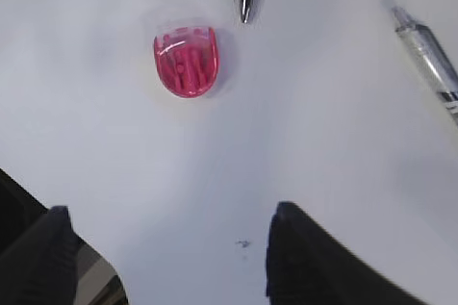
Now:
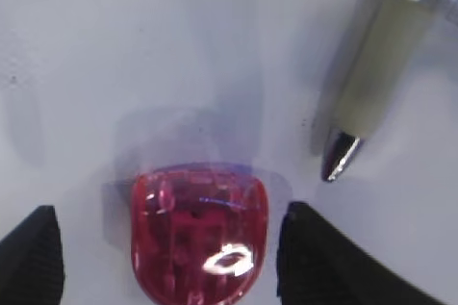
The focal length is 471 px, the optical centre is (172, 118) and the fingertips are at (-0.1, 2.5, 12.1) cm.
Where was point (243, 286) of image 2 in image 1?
[213, 76]
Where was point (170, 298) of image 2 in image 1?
[180, 91]
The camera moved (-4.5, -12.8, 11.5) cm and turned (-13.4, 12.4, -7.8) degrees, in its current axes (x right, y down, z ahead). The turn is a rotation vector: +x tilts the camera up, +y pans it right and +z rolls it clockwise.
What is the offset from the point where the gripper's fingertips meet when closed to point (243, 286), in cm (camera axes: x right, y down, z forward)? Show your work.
In image 1: (213, 76)
Lens distortion: small
With the camera's turn undone = (213, 76) rotated by (13.4, -12.4, 7.8) degrees = (123, -41)
Parallax in y = -41 - 286 = -327 px
Pixels from centre = -41 - 118 = -159 px
Depth = (focal length × move down - pixels from centre × move ahead) / parallax = (471 × (-12.8) - (-159) × 11.5) / (-327) = (-6028.8 - (-1828.5)) / (-327) = -4200.3 / (-327) = 12.8 cm
Right of the camera = (x - centre x) × depth / focal length = (243 - 172) × 12.8 / 471 = 1.9 cm
Down from the camera = (y - centre y) × depth / focal length = (286 - 118) × 12.8 / 471 = 4.6 cm
Offset = (right, down, depth) - fingertips = (1.9, 4.6, 12.8) - (-0.1, 2.5, 12.1) = (2.0, 2.1, 0.7) cm
Is that point where the fingertips would close? no
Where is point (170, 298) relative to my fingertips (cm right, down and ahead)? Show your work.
In image 1: (180, 91)
Lens distortion: small
With the camera's turn undone = (180, 91) rotated by (13.4, -12.4, 7.8) degrees = (87, -31)
Parallax in y = -31 - 298 = -329 px
Pixels from centre = -31 - 118 = -149 px
Depth = (focal length × move down - pixels from centre × move ahead) / parallax = (471 × (-12.8) - (-149) × 11.5) / (-329) = (-6028.8 - (-1713.5)) / (-329) = -4315.3 / (-329) = 13.1 cm
Right of the camera = (x - centre x) × depth / focal length = (170 - 172) × 13.1 / 471 = -0.1 cm
Down from the camera = (y - centre y) × depth / focal length = (298 - 118) × 13.1 / 471 = 5.0 cm
Offset = (right, down, depth) - fingertips = (-0.1, 5.0, 13.1) - (-0.1, 2.5, 12.1) = (0.0, 2.5, 1.0) cm
Is that point where the fingertips would close? no
